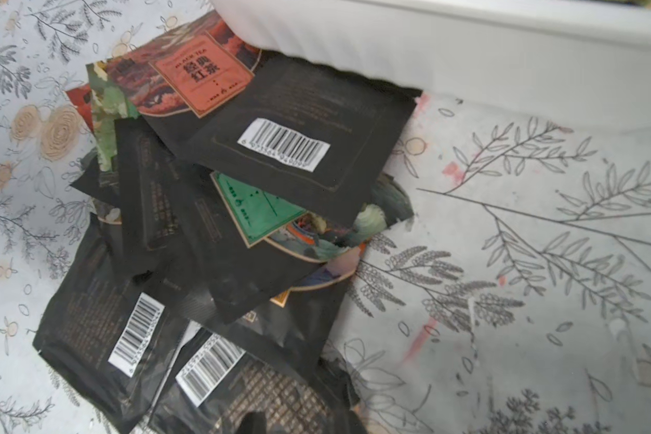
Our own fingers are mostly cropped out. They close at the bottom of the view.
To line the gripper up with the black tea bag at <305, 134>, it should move zero centimetres right and six centimetres up.
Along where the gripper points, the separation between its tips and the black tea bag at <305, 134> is nine centimetres.
